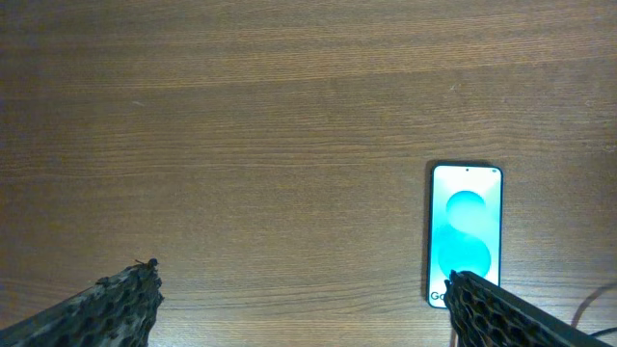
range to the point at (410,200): 35.7 centimeters
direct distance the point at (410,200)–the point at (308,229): 12.1 centimeters
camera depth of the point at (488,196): 34.1 centimeters
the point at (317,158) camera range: 36.8 centimeters
